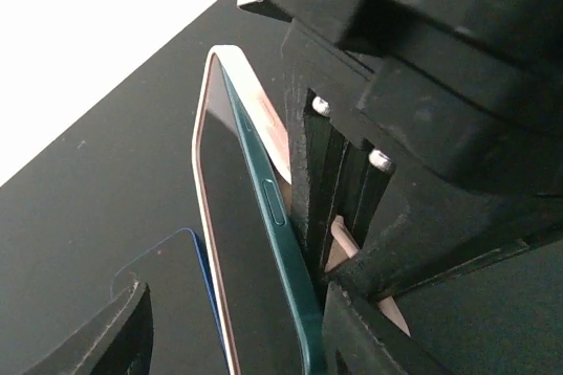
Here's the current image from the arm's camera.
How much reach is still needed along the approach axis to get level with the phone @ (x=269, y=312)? Around 0.7 inches forward.
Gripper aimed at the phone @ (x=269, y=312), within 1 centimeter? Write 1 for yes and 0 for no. 0
